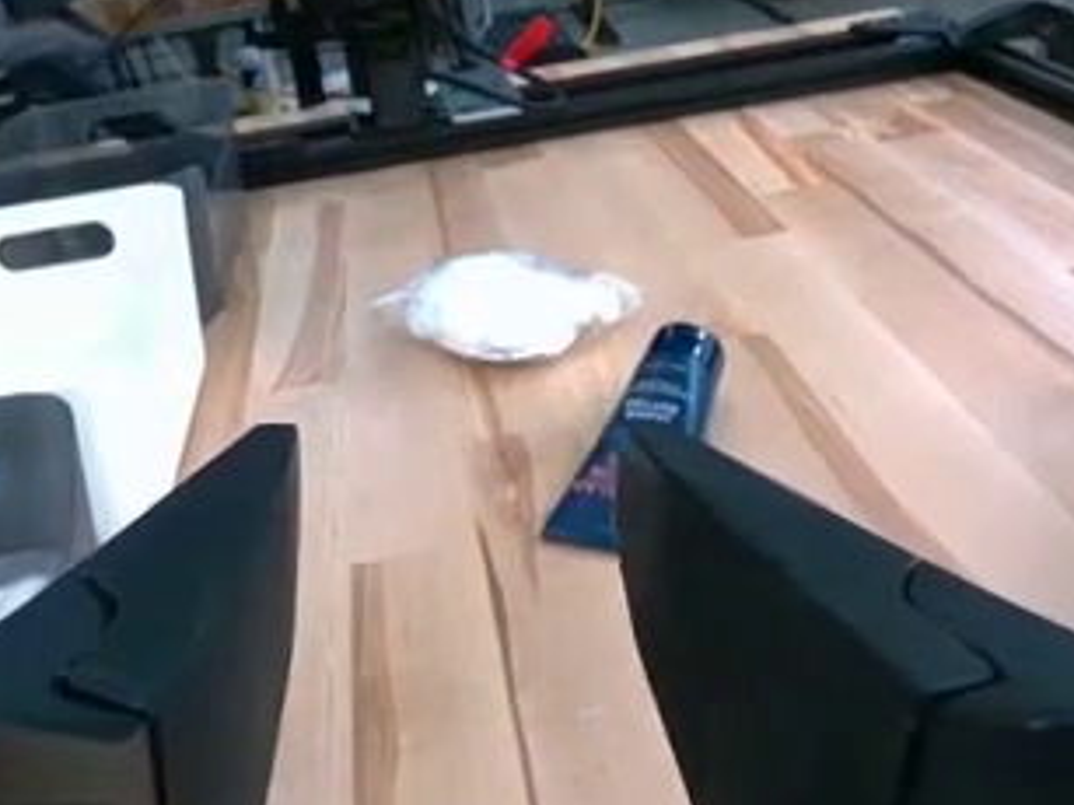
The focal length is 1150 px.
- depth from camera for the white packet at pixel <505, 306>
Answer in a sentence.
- Relative to the camera, the white packet at pixel <505, 306> sits at a depth of 50.0 cm.
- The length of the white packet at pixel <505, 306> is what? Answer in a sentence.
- A ruler laid along the white packet at pixel <505, 306> would read about 12.5 cm.
